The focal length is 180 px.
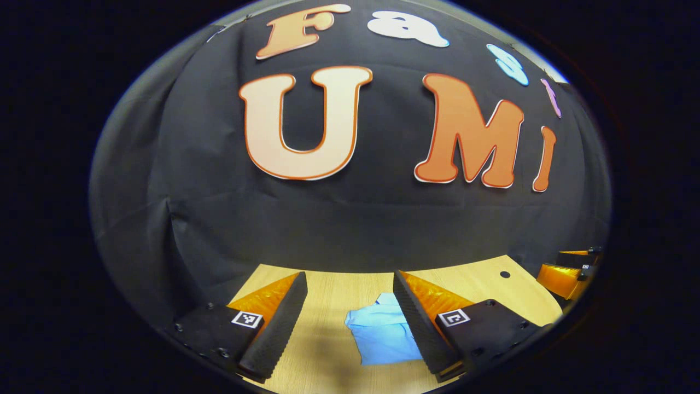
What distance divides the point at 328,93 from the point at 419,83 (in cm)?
21.5

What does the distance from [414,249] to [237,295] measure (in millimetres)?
660

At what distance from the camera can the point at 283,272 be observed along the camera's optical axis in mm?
584

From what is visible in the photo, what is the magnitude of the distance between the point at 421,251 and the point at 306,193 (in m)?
0.439

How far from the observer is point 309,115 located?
14.40 inches

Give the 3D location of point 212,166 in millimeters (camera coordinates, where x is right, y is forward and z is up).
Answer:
(-386, 371, 111)

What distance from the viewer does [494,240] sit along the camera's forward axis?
52.8 centimetres

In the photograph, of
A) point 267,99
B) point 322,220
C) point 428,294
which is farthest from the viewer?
point 322,220

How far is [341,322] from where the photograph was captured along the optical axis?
0.385 m

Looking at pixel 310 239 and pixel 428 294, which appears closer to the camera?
pixel 428 294

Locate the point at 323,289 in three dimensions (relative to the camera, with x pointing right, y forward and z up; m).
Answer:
(-0.090, 0.519, -0.340)

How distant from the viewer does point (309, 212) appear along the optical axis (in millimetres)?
478

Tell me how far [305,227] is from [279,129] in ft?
1.051

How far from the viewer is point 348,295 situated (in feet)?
1.626

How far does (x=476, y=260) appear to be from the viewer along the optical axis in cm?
59.1

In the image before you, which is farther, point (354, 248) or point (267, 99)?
point (354, 248)

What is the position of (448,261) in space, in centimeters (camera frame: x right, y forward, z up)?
(39.4, 58.1, -27.4)

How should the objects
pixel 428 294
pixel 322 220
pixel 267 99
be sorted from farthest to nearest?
1. pixel 322 220
2. pixel 267 99
3. pixel 428 294

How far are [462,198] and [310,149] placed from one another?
45.4cm

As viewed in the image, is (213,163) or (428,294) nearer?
(428,294)

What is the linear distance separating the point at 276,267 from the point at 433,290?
0.660 m

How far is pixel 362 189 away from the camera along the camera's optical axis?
440mm

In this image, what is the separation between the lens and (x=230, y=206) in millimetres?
443
